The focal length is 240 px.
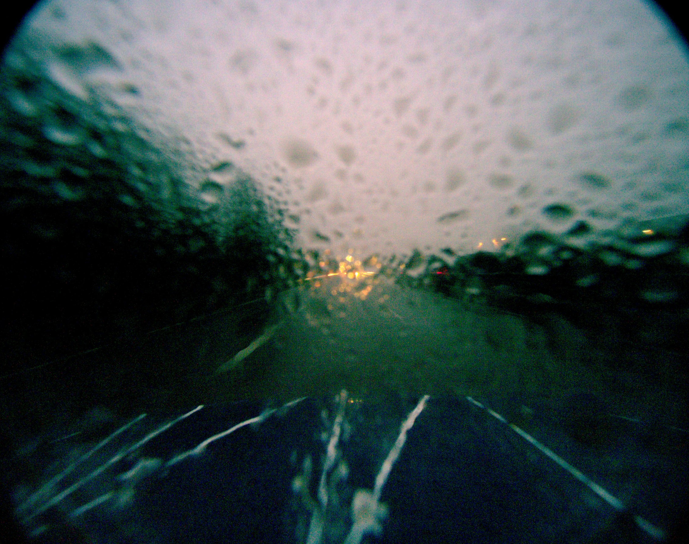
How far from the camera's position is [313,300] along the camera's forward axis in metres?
14.6

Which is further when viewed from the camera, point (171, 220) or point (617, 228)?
point (617, 228)

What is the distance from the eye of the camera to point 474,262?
137 ft

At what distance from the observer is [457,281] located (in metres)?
15.5

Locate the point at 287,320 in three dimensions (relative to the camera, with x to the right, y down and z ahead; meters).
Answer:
(-2.13, 1.65, 8.80)

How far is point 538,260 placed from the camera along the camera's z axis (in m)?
26.0

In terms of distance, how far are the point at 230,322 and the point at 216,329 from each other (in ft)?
3.84

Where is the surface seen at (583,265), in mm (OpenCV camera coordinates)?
(20499, -816, 20891)

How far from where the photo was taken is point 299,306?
12.1m

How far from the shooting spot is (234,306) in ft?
44.0

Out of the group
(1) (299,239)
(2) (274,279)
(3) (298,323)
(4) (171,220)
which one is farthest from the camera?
(2) (274,279)

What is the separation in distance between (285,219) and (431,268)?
3884 cm

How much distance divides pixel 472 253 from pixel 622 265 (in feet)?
89.1

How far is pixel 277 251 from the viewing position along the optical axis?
1213 inches

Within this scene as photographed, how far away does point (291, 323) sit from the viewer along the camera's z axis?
8206mm

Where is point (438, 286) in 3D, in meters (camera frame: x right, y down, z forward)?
(7.23, 0.92, 18.78)

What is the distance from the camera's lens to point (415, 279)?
22.6m

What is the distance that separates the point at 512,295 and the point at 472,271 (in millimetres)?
33112

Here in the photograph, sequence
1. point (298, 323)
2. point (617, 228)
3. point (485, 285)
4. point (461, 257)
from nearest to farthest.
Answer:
point (298, 323)
point (485, 285)
point (461, 257)
point (617, 228)

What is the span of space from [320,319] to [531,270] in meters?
27.7

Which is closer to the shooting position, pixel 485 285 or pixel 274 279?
pixel 485 285

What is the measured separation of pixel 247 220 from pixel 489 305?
69.3 ft

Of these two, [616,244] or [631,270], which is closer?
[631,270]
